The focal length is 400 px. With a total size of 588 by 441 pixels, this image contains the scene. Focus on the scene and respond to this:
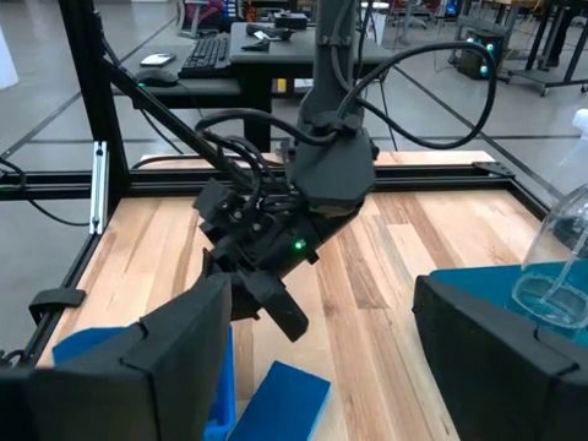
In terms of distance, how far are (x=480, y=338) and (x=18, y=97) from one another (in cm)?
485.6

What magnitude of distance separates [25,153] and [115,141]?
9.068 feet

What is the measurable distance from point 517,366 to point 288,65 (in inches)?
42.05

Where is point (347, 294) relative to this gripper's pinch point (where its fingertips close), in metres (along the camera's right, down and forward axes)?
(0.061, 0.079, 0.418)

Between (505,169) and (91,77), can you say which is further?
(505,169)

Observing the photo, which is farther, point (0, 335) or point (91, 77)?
point (0, 335)

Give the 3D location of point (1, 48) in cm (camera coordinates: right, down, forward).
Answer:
(-286.6, -168.8, 383.1)

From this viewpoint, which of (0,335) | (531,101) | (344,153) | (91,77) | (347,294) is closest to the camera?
(344,153)

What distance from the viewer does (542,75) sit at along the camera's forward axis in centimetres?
456.3

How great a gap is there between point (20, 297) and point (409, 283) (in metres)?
1.834

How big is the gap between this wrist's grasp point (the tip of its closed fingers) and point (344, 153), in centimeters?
21.8

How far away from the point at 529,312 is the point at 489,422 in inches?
16.88

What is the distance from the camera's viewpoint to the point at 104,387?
48 mm

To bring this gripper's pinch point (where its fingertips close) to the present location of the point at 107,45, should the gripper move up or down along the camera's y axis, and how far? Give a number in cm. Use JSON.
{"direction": "up", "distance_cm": 28.1}

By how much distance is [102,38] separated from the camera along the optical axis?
581 millimetres

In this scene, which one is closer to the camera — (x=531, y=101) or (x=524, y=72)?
(x=531, y=101)

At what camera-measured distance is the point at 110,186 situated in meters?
0.685

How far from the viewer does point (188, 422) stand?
0.075 m

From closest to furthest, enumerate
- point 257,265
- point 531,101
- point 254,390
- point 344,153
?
point 344,153 < point 257,265 < point 254,390 < point 531,101

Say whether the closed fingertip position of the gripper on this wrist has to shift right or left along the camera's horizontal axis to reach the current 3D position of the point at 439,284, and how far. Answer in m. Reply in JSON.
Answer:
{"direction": "right", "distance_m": 0.027}

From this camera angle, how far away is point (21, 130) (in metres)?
3.198

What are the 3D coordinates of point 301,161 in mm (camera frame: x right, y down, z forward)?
(6, -46, 312)

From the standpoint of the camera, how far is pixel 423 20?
237.79 inches

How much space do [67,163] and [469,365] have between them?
313.5cm

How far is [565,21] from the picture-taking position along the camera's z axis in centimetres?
442.5

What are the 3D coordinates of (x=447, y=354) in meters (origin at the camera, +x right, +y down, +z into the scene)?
(0.034, 0.030, 0.088)

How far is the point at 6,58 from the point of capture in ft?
12.884
